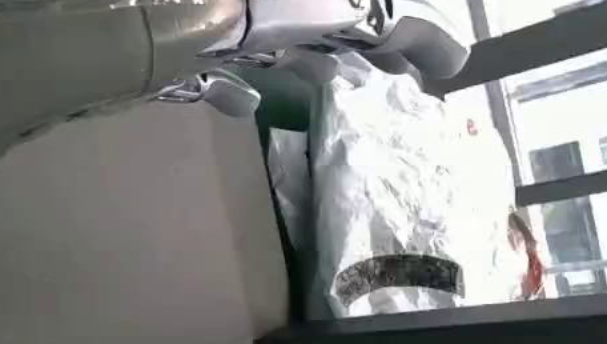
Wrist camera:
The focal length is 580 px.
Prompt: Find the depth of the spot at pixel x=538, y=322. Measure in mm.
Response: It's 214 millimeters away.

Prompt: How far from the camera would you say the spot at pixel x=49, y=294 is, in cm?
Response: Depth: 20.8 centimeters.

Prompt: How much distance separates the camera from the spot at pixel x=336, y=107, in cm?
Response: The depth is 37.4 centimeters.

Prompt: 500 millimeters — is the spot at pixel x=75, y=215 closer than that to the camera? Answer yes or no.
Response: yes

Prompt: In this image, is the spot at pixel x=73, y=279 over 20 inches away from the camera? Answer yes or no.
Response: no

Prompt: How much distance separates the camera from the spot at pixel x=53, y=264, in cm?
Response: 21.2 centimeters from the camera.

